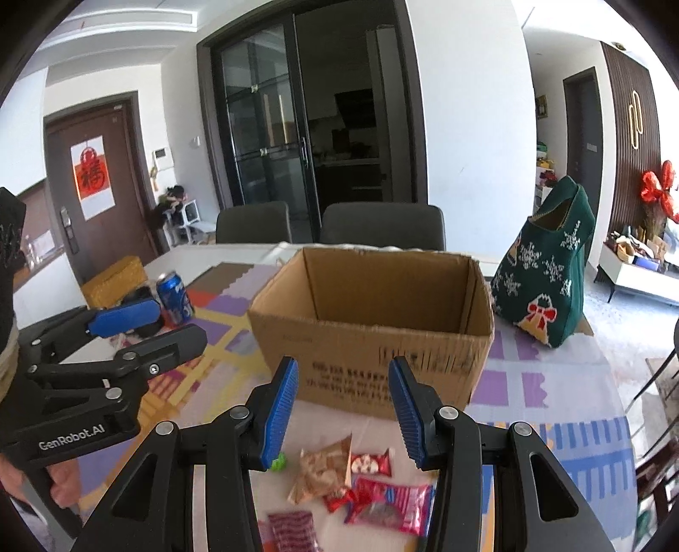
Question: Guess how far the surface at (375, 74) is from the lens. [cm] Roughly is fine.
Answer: Around 116 cm.

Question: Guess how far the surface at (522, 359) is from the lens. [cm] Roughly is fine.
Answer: Around 31 cm.

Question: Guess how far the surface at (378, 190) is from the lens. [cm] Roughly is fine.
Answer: Around 315 cm.

